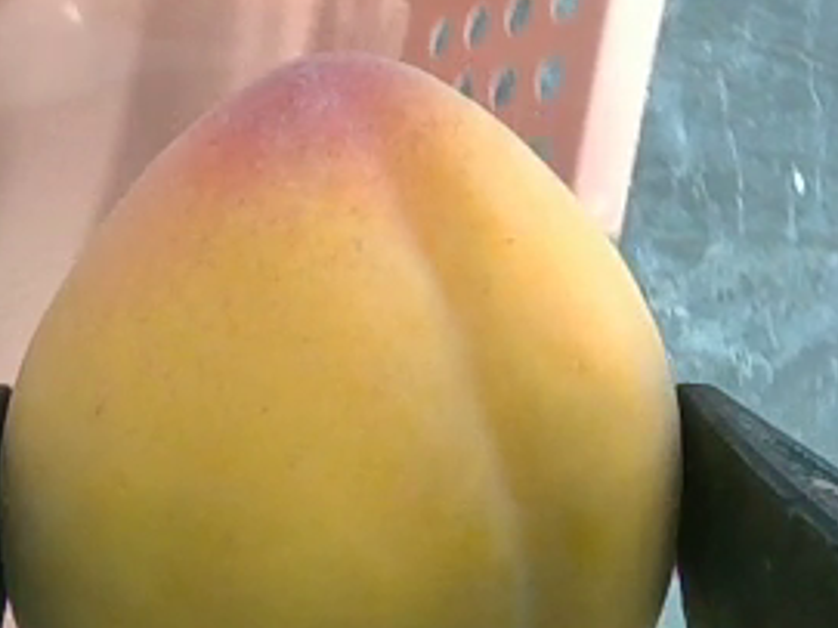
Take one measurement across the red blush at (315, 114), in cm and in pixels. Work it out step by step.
True span ≈ 2.2 cm
Edge pixels: (193, 132), (405, 102)
Span in pixels = √((405 − 193)² + (132 − 102)²) = 214 px
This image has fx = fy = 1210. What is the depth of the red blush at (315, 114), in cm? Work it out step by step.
Distance = focal length × true span / span in pixels = 1210 × 2.2 / 214 = 12.4 cm
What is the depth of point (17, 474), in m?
0.12
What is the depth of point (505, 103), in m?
0.22
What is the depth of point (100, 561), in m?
0.11
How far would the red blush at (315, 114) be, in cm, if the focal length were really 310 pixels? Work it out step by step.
Distance = focal length × true span / span in pixels = 310 × 2.2 / 214 = 3.2 cm
